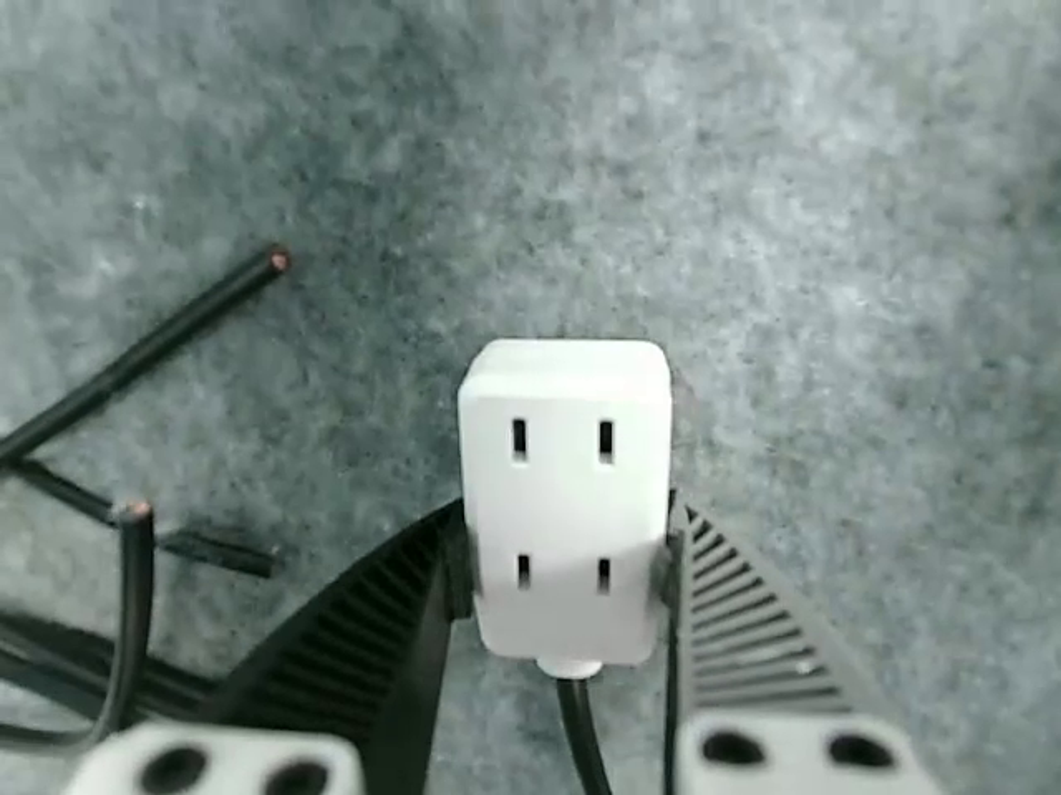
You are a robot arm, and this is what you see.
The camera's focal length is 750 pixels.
Side to side, the width of the white plug at pixel (566, 418) is about 1.2 inches.
The distance between the camera and the white plug at pixel (566, 418) comes out to 4.0 inches.
